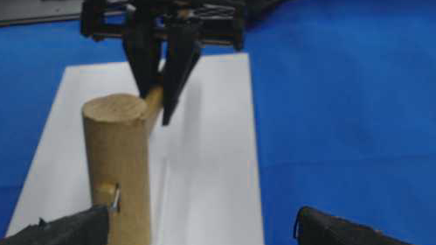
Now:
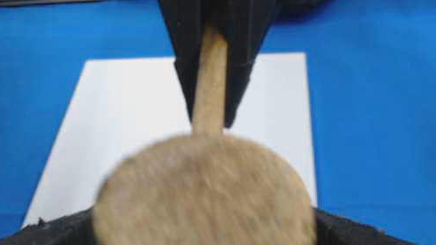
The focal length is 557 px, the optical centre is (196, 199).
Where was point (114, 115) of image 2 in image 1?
hidden
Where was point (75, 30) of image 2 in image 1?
[55, 44]
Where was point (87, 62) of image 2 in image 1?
[66, 68]
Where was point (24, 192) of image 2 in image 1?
[19, 169]
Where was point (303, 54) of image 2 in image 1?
[247, 54]
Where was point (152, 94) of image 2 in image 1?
[122, 91]
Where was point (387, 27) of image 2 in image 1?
[316, 32]
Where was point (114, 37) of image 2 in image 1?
[89, 48]
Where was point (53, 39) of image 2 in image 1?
[36, 52]
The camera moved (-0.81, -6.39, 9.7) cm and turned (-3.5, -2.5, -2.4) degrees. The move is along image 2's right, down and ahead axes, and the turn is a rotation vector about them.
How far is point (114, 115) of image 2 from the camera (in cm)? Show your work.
Same point in image 1: hidden, so can't triangulate
Estimated depth ≈ 50.7 cm
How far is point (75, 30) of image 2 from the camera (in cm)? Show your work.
Same point in image 1: (55, 44)
Lens distortion: small
With the camera's turn undone = (55, 44) rotated by (3.5, 2.5, 2.4) degrees = (85, 3)
Disparity in y = 3 - 30 = -27 px
Pixels from centre = 3 - 199 = -196 px
Depth = (focal length · move down - pixels from centre · move ahead) / disparity = (557 · (-6.39) - (-196) · 9.7) / (-27) = (-3559.23 - (-1901.2)) / (-27) = -1658.03 / (-27) = 61.4 cm
